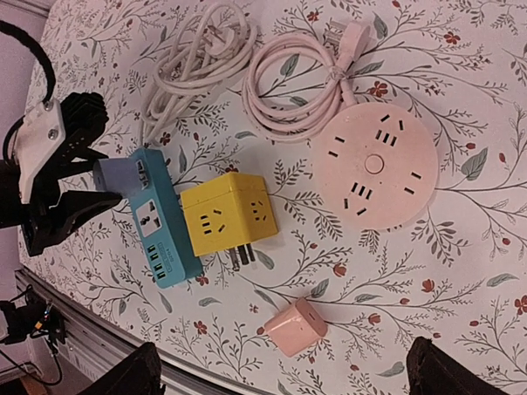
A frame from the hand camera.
Query: Give the horizontal offset in the image from the fingertips to the strip @ x=161, y=231. Use mm. A rough figure will do.
Result: Roughly 126 mm to the left.
Query: Give the horizontal offset in the image from the fingertips to the small pink charger @ x=295, y=327. Use mm. A rough figure will do.
Result: Roughly 12 mm to the right.
Query: Give the horizontal offset in the image from the fingertips to the plug @ x=113, y=174. Use mm. A rough figure will do.
Result: Roughly 166 mm to the left.
